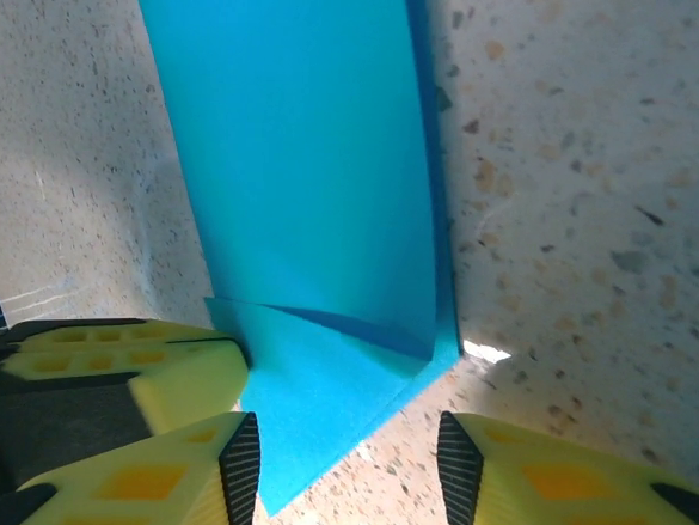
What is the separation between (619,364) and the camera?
0.075 metres

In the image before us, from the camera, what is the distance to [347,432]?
0.130 meters

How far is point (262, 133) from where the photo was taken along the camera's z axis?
0.117 m

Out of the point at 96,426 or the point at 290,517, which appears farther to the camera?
the point at 290,517

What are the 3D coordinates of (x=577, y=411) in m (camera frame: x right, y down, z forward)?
(0.040, 0.026, 0.082)

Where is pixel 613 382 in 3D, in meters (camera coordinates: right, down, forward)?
(0.043, 0.020, 0.077)

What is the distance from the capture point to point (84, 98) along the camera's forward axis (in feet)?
0.630

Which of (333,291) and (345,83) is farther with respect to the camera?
(333,291)

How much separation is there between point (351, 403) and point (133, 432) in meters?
0.057

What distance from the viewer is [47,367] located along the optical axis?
127mm

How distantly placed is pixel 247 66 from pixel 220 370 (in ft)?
0.285

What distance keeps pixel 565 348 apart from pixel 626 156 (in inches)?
1.31

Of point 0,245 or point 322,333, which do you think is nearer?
point 322,333

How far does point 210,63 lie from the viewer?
123 mm

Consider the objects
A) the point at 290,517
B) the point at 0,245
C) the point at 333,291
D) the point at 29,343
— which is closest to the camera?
the point at 333,291

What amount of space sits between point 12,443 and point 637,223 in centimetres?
13.9

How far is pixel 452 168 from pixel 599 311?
34mm

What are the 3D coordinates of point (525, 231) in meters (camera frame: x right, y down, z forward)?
(0.030, -0.005, 0.079)

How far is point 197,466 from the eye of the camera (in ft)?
0.220

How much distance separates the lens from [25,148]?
0.905 feet

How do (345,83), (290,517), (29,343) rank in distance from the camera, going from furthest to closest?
(290,517)
(29,343)
(345,83)

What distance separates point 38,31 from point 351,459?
0.734 ft

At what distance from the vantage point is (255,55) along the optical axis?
110mm
